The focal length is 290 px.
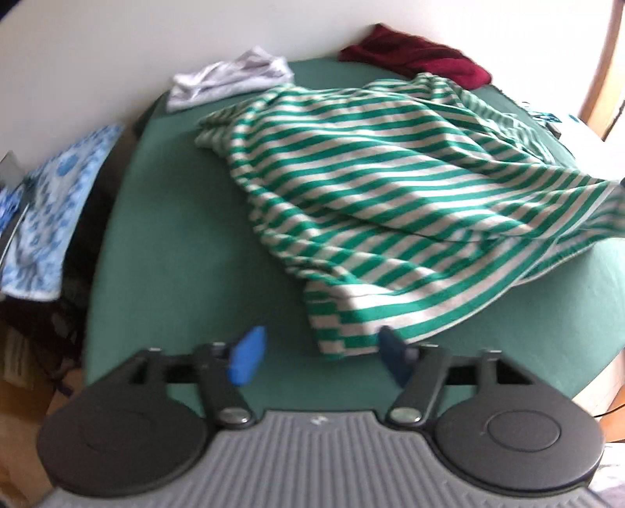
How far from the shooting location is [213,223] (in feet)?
0.950

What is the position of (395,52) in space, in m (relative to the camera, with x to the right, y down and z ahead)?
(0.167, -0.486, 0.540)

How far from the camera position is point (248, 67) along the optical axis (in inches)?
18.40

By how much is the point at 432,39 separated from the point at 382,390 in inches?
33.38

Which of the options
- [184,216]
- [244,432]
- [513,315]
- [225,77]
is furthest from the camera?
[225,77]

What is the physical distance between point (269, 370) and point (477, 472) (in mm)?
186

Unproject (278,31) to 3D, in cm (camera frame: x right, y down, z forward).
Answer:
(-10.4, -53.3, 51.7)

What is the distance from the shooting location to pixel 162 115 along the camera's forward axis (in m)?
0.458

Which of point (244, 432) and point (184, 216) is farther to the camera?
point (184, 216)

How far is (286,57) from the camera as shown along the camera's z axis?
1.898ft

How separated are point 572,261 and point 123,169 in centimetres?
99.4

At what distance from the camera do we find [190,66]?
20.53 inches

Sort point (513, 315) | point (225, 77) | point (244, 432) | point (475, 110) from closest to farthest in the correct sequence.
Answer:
point (244, 432), point (513, 315), point (475, 110), point (225, 77)

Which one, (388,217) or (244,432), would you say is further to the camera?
(388,217)

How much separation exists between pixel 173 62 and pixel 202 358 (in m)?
0.717

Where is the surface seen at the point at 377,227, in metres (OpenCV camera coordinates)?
(0.047, -0.029, 0.250)

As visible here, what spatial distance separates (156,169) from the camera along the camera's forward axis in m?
0.353

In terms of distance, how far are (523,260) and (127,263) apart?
392 millimetres

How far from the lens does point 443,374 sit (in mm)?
77

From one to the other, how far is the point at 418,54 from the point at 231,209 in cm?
53.6

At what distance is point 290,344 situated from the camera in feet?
0.716

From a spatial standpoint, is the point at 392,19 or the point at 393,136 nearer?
the point at 393,136

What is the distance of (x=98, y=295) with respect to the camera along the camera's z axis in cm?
24.2
